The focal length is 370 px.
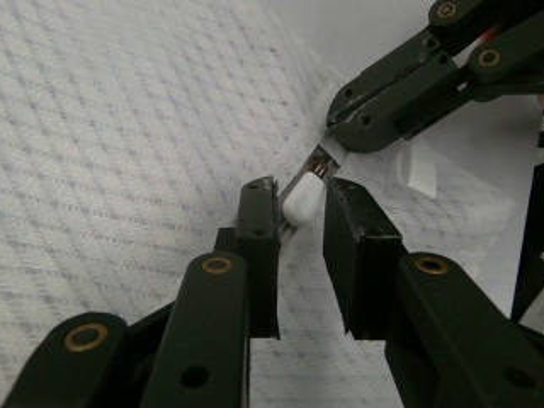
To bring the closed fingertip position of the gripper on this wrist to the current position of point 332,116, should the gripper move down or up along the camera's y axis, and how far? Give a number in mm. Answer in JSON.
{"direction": "up", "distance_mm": 31}

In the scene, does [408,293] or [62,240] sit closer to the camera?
[408,293]

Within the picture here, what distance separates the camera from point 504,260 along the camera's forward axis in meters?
0.158

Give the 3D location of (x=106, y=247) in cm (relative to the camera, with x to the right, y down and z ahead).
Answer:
(-4.4, 1.1, 9.6)

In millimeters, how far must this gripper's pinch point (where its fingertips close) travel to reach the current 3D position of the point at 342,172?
31

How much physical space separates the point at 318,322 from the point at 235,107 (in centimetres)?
7.5

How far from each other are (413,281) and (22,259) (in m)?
0.088

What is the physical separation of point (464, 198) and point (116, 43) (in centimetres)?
14.4

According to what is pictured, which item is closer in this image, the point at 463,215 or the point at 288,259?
the point at 288,259

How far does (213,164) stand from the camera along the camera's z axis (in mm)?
116

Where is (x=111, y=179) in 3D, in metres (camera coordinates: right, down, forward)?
(-0.045, -0.007, 0.102)

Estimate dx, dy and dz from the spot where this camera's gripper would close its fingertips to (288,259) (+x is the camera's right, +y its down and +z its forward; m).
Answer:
(-0.002, 0.015, 0.004)

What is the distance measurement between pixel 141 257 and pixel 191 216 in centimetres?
1.8

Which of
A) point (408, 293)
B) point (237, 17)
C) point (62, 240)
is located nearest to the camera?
point (408, 293)

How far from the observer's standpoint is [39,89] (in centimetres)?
10.1

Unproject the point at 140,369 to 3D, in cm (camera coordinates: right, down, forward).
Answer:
(-2.2, 2.8, 6.2)

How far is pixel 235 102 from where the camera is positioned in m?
0.127

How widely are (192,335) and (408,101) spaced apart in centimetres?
9.1

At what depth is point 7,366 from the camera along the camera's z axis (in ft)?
0.263

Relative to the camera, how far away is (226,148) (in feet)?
0.392

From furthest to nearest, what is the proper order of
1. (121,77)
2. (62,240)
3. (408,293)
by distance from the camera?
1. (121,77)
2. (62,240)
3. (408,293)

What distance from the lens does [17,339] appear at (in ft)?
0.270

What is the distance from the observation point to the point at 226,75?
129 millimetres

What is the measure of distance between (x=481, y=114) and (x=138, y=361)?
0.185 meters

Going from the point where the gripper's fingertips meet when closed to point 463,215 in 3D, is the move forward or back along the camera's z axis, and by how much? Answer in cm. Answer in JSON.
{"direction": "forward", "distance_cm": 4.0}

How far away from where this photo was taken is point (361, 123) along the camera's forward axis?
0.117 metres

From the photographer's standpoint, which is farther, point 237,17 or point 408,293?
point 237,17
